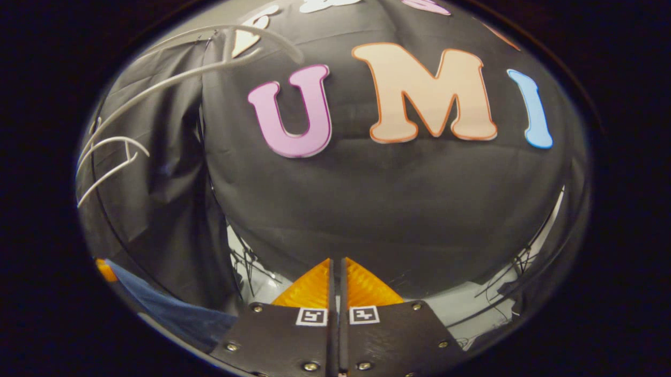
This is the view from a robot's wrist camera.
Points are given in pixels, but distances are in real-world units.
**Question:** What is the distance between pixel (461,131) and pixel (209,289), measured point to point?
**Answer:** 127.7 cm

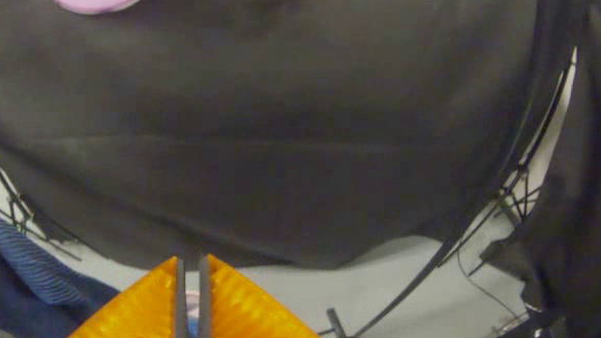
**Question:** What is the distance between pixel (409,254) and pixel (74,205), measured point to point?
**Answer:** 114.4 cm

